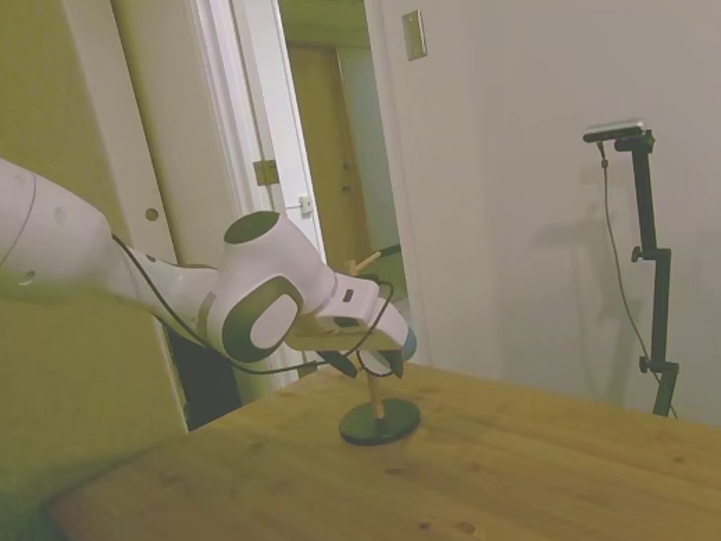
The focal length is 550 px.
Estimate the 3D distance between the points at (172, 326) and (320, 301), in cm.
18.2
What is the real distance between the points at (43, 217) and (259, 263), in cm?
22.3
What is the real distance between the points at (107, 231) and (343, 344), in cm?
36.4
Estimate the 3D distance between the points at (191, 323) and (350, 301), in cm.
19.4
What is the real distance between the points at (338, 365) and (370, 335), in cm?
13.6
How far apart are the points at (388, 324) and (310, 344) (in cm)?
15.2
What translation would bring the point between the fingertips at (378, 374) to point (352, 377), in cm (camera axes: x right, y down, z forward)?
-4.4, 0.5, 0.5
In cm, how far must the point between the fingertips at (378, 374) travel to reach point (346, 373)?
5.2
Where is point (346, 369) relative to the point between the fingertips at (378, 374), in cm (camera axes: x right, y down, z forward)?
-5.0, -1.0, -1.0
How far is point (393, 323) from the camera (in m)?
0.75
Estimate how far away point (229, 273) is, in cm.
62.9
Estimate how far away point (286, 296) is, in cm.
64.4
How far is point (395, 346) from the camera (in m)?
0.77
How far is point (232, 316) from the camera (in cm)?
61.0
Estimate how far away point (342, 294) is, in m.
0.73
